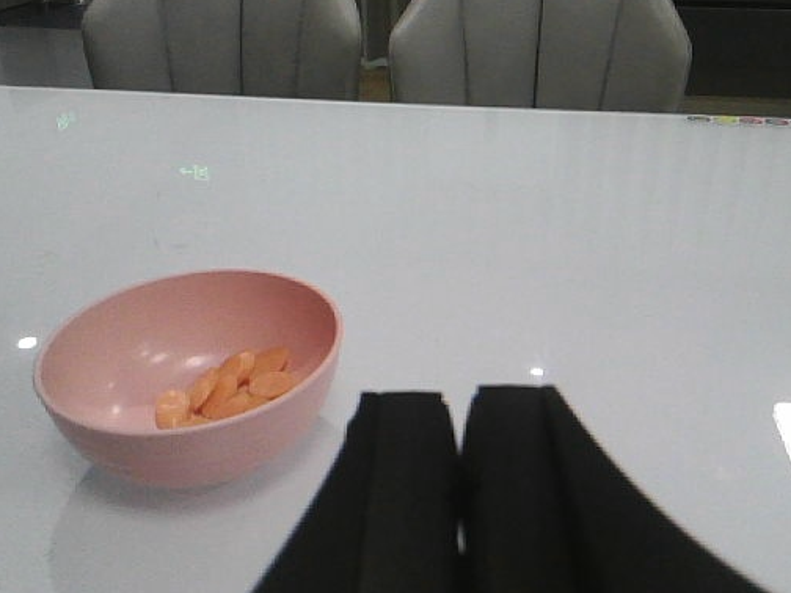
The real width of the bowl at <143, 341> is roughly 4.7 in.
